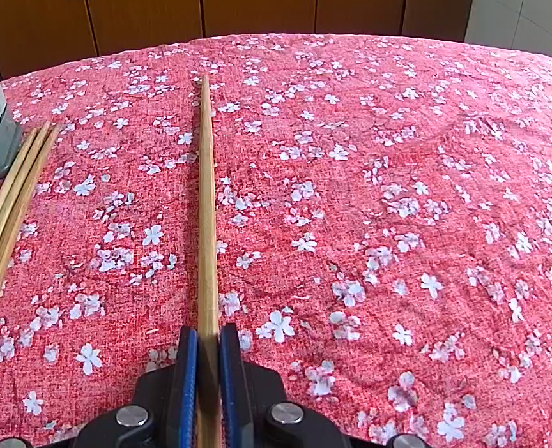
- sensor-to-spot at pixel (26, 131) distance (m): 0.210
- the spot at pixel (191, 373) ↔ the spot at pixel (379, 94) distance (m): 0.227
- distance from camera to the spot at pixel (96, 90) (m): 0.244
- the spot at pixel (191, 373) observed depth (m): 0.093
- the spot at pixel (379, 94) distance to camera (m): 0.257
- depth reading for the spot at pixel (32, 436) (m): 0.096
